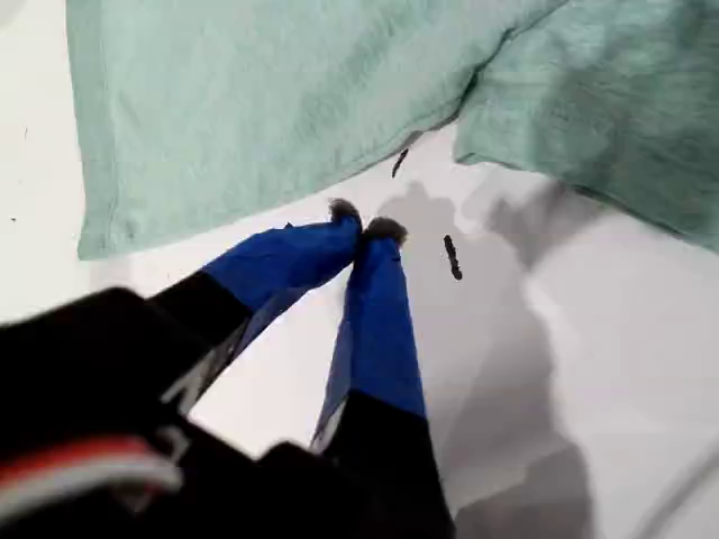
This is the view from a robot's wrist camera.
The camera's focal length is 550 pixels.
Q1. Distance from the spot at pixel [495, 471] to the spot at pixel [428, 198] in centimeters?
A1. 10.3

Q2. What distance is the spot at pixel [709, 341] from the camera at in centimeters?
A2. 16.8

Q3. Which is nearer to the camera, would you say: the spot at pixel [214, 20] or the spot at pixel [682, 403]?
A3. spot at pixel [682, 403]

Q4. What's the depth to the spot at pixel [260, 167] in centimeters?
A4. 23.0

Q5. Compute the depth of the spot at pixel [495, 471] in camera coordinates. In centimeters, please.
A5. 20.2

Q6. Using depth, how far is the spot at pixel [260, 167] from the spot at pixel [214, 20] in centimeters?
A6. 6.4

Q7. Not the pixel distance, the real one: how far is the spot at pixel [682, 403] from the spot at pixel [709, 341] in centimeters?
A7. 2.1

